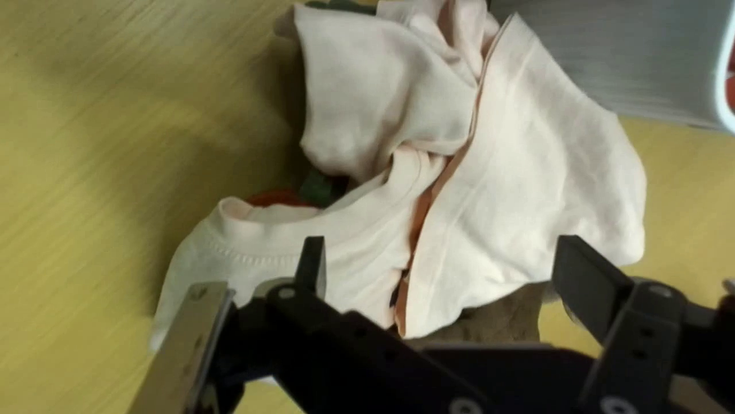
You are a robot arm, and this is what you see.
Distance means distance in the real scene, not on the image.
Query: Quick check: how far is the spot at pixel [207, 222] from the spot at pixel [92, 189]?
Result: 3.1 inches
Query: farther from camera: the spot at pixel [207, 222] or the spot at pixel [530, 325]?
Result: the spot at pixel [530, 325]
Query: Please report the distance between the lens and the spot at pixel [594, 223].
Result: 9.1 inches
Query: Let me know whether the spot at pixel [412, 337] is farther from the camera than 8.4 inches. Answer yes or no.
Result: yes
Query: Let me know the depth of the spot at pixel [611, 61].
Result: 7.3 inches
